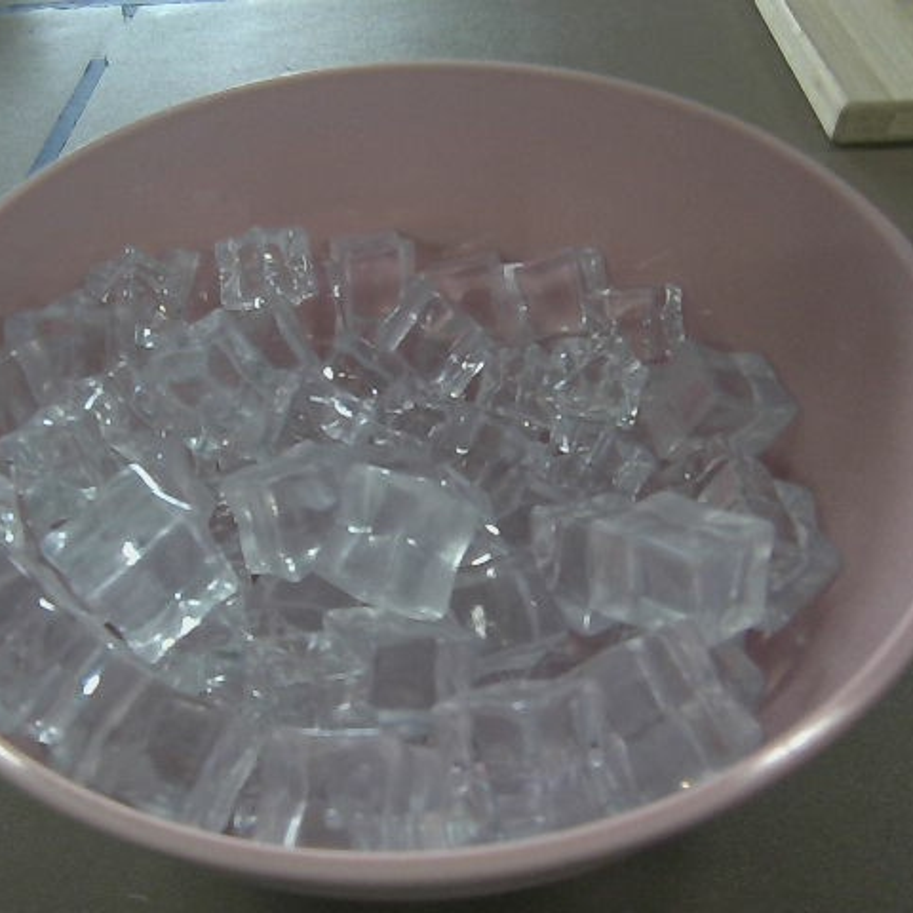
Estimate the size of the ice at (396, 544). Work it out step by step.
Actual size: about 2.6 cm
Edges: (376, 604), (419, 478)
Apparent size = sqrt((419 - 376)^2 + (604 - 478)^2) = 133 px
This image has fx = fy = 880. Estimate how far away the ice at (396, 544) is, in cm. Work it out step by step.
Depth = focal length * actual size / apparent size = 880 * 2.6 / 133 = 17.2 cm
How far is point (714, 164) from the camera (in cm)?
20.6
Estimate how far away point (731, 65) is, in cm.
41.1
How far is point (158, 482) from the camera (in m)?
0.167
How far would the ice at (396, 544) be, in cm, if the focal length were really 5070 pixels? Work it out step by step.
Depth = focal length * actual size / apparent size = 5070 * 2.6 / 133 = 99.1 cm
